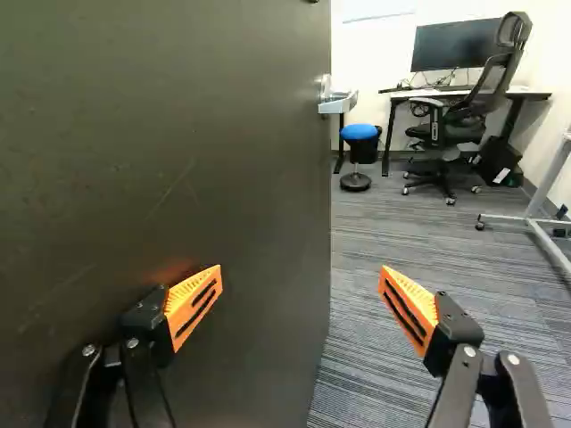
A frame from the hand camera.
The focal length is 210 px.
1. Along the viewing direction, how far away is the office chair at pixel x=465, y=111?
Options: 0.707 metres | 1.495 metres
1.495 metres
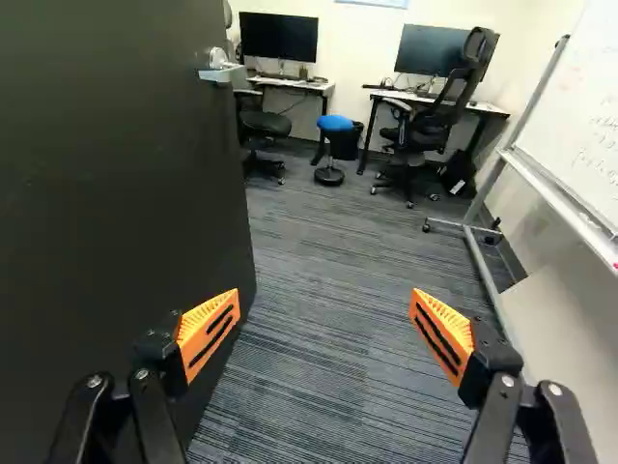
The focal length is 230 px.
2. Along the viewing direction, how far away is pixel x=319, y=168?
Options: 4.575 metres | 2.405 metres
2.405 metres
